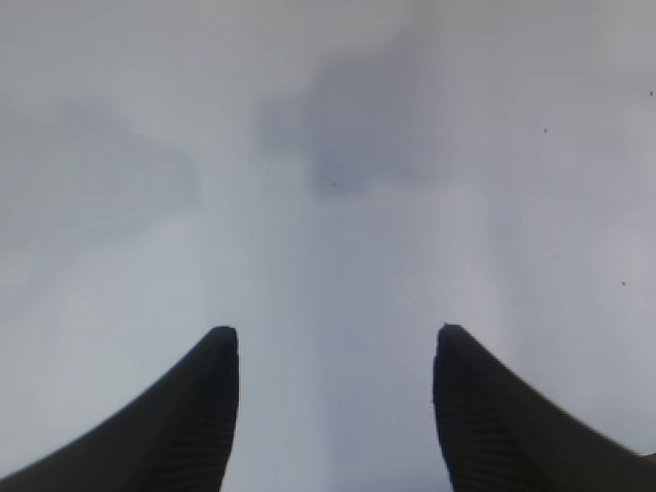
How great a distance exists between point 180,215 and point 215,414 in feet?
0.504

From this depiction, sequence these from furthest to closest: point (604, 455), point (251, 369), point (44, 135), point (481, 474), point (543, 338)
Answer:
point (543, 338) > point (251, 369) > point (44, 135) > point (481, 474) > point (604, 455)

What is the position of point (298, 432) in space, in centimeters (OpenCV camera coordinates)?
(-1.5, 10.4, 26.0)

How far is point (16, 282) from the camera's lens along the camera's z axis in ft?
0.757

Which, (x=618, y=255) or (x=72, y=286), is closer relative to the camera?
(x=72, y=286)

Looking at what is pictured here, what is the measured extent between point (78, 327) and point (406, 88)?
0.634ft

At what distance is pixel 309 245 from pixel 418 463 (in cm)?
13.3

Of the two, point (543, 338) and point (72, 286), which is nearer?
point (72, 286)

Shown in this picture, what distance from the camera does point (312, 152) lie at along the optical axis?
0.804 feet

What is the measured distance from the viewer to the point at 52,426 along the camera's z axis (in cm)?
24.0

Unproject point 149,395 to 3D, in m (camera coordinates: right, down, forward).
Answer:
(-0.031, 0.029, 0.087)

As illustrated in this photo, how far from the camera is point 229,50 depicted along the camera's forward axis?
233 millimetres

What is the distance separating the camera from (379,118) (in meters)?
0.248

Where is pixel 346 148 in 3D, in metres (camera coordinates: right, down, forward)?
(0.009, -0.040, 0.247)

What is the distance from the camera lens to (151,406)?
0.273ft

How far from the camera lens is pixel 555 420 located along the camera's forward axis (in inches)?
3.09

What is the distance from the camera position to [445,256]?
262 mm

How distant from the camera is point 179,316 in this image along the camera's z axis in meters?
0.244

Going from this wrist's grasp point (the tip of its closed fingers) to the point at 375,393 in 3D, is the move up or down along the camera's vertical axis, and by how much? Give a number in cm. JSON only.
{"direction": "down", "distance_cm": 5.4}

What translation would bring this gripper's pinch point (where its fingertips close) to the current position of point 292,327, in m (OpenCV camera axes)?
(-0.020, 0.018, 0.133)

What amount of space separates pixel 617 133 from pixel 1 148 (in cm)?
30.0

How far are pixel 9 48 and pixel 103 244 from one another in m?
0.092

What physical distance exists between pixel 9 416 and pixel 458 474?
0.224 metres

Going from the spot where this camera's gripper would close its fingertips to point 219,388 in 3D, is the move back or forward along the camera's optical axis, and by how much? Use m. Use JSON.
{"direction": "back", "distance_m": 0.019}

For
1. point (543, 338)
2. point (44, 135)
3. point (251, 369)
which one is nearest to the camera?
point (44, 135)

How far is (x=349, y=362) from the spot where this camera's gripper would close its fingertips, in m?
0.144
